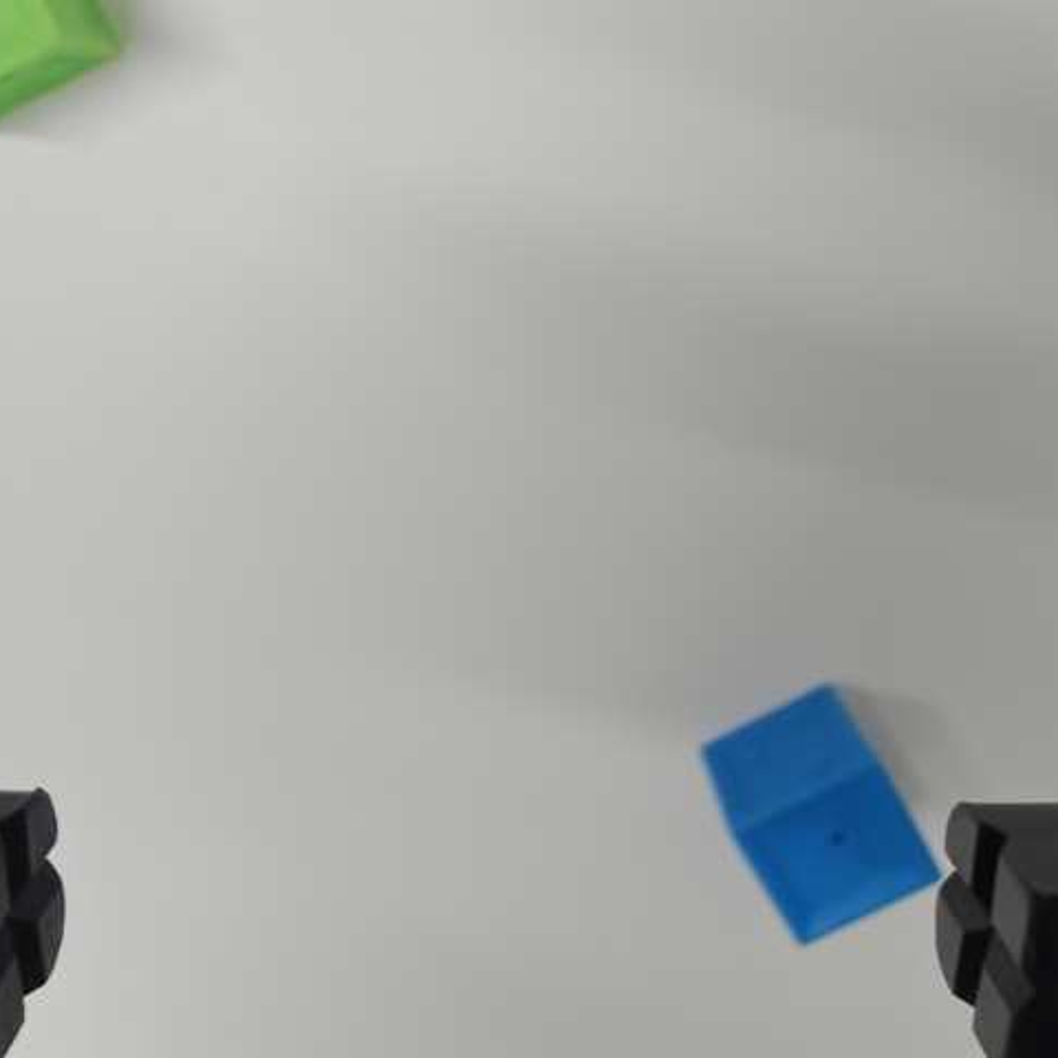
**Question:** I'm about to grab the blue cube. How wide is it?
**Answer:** 5.2 cm.

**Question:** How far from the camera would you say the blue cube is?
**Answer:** 36.5 cm.

